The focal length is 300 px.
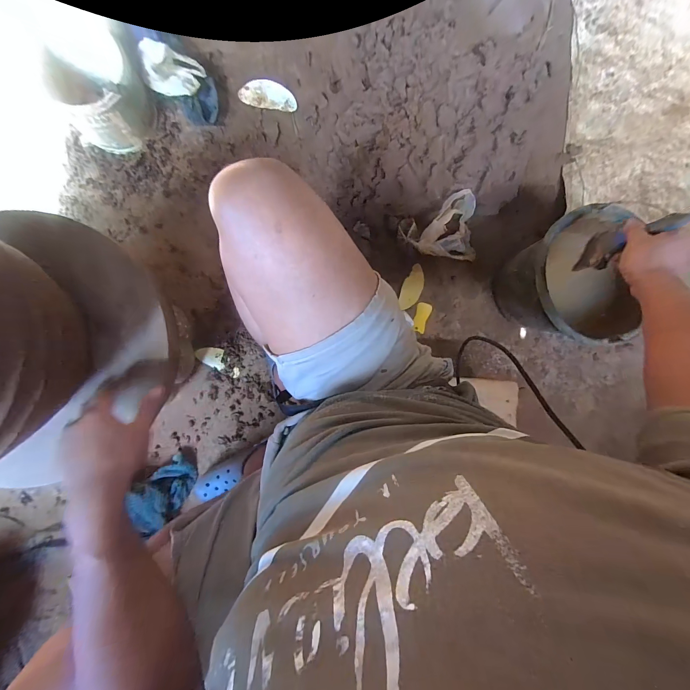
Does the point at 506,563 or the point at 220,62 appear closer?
the point at 506,563

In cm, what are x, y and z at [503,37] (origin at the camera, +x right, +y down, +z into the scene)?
(36.0, -69.8, 68.9)

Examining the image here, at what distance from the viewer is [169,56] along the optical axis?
62.0 cm

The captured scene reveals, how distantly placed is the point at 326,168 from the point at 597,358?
2.869 feet

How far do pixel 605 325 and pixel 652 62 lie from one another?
797 millimetres

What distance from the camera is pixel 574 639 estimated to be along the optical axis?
0.390 feet

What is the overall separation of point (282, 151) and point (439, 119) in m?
0.37

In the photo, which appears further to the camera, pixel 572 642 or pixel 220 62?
pixel 220 62

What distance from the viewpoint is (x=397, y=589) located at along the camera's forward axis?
0.537ft

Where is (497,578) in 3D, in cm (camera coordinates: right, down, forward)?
(7.3, 11.1, 14.5)

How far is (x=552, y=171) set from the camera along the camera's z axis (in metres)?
0.81

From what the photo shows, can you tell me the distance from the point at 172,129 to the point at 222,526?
852 mm

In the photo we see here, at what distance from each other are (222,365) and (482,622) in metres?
0.69

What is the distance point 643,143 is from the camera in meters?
0.84

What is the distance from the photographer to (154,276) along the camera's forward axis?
0.70 metres

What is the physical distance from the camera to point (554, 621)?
0.12 m

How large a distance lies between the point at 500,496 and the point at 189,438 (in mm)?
729

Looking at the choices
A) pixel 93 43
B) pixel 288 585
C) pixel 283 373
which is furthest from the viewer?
pixel 93 43

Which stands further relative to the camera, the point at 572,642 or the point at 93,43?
the point at 93,43

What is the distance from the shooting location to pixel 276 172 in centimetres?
30.7

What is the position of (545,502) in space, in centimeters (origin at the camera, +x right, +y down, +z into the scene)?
(10.8, 8.5, 16.3)

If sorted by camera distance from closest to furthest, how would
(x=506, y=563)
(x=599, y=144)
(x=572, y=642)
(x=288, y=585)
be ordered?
(x=572, y=642) < (x=506, y=563) < (x=288, y=585) < (x=599, y=144)

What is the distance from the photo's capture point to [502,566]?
14.8 centimetres
